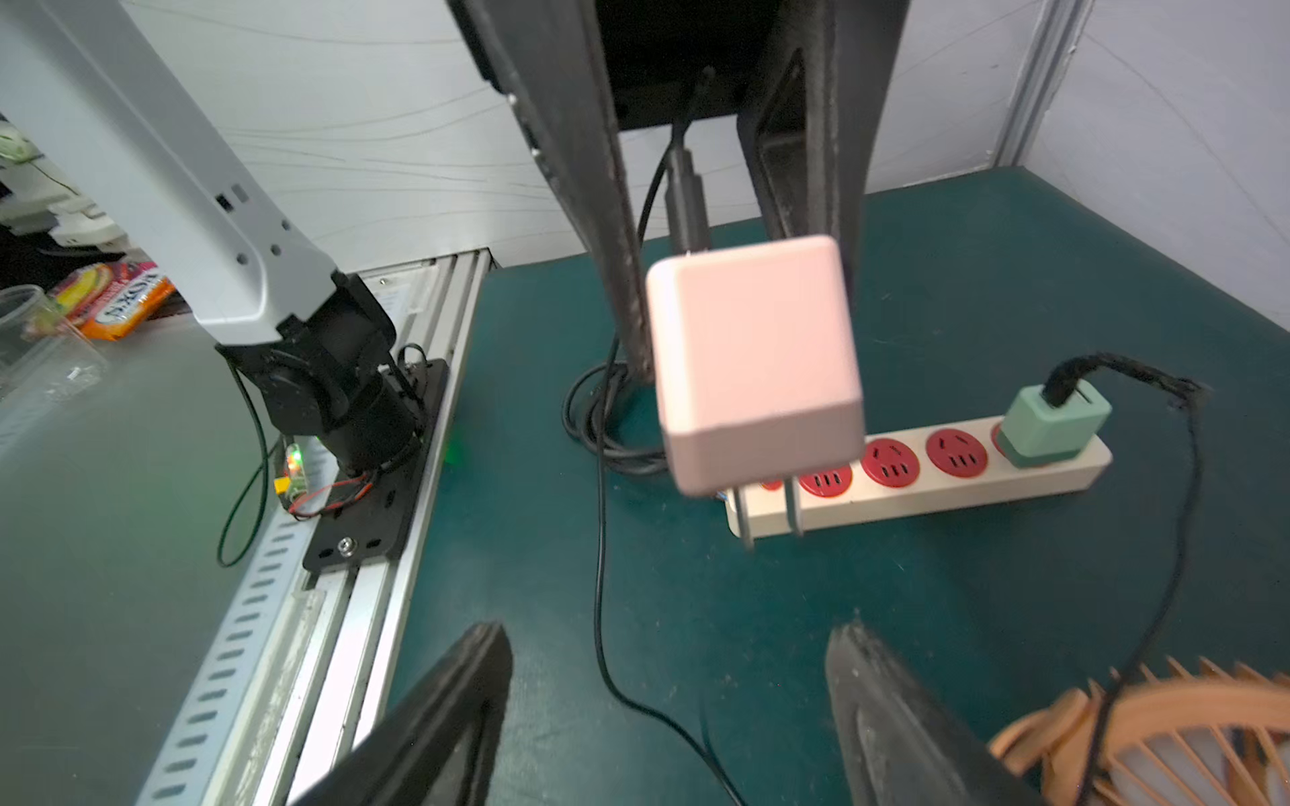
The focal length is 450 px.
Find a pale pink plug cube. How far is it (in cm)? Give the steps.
Pixel: (750, 317)
Edges: (656, 381), (854, 350)
Apparent span = √((854 - 656)² + (381 - 350)²) = 200 px
Real span ≈ 3.4 cm
Depth = focal length · real span / apparent span = 450 · 3.4 / 200 = 7.7 cm
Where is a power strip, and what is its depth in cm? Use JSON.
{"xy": [867, 502], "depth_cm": 30.0}
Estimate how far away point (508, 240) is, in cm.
62.6
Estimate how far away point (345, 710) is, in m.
0.274
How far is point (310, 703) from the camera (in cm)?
28.0
